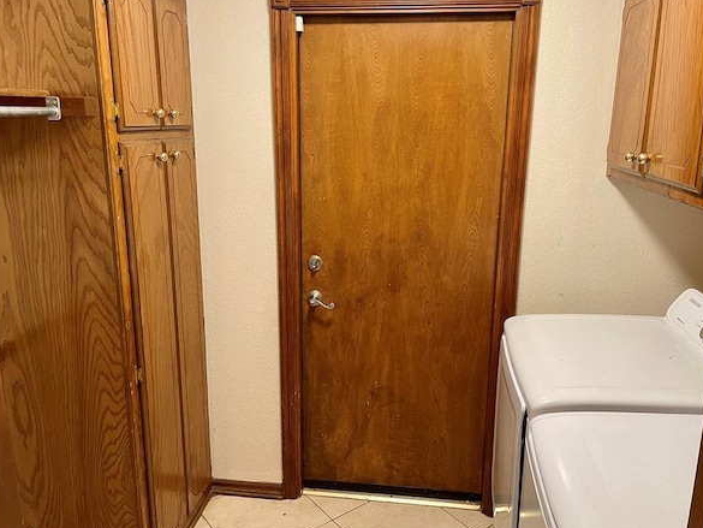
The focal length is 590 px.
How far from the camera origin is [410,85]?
6.99 ft

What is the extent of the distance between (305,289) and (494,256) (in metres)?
0.75

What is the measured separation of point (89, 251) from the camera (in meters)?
1.67

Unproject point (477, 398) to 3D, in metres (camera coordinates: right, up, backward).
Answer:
(0.51, -0.55, -2.39)

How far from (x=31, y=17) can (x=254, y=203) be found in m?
0.96

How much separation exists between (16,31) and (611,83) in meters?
1.84

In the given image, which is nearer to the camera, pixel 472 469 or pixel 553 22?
pixel 553 22

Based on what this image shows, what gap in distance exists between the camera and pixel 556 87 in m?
2.04

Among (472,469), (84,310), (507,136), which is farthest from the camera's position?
(472,469)

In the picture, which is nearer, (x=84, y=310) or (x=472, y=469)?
(x=84, y=310)

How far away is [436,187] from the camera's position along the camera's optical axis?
2.20 meters

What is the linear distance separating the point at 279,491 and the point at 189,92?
168 centimetres

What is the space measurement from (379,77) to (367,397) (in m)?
1.28

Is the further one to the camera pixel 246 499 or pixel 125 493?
pixel 246 499

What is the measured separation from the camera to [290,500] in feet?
8.26

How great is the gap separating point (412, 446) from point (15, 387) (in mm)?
1519

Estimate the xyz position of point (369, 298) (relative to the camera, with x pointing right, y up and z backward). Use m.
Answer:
(0.07, -0.14, -2.34)

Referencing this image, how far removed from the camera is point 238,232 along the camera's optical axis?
2.28 m

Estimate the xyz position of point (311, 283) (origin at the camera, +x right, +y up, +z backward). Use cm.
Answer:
(-16, -8, -236)

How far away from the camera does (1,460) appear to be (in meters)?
0.71

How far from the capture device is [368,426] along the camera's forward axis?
97.9 inches

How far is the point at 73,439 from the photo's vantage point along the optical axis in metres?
1.80

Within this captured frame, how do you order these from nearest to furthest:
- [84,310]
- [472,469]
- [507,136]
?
[84,310]
[507,136]
[472,469]
